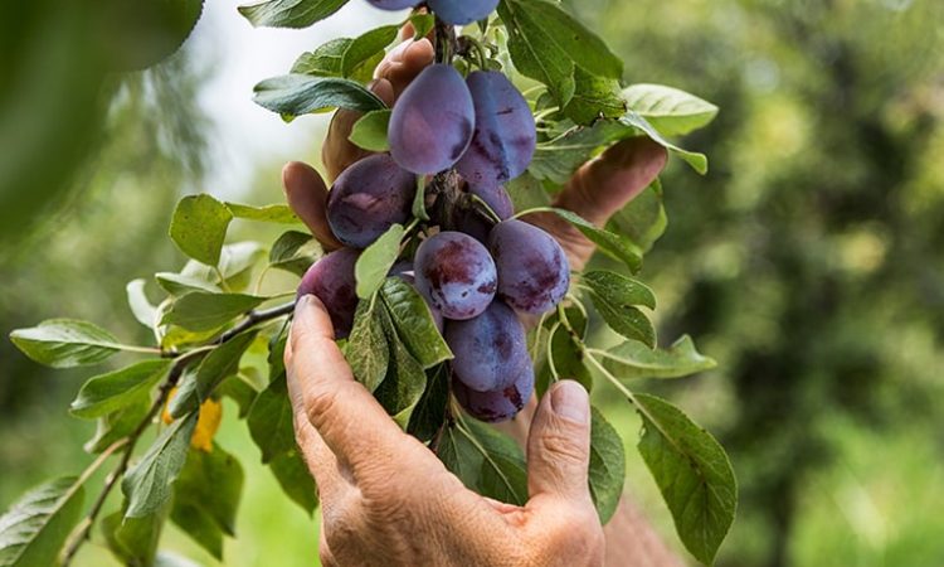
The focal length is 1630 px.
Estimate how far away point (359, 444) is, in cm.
60.5
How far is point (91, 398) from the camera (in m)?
0.721
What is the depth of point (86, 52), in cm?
29.8
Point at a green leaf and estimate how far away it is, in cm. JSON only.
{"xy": [314, 95], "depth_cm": 59.9}
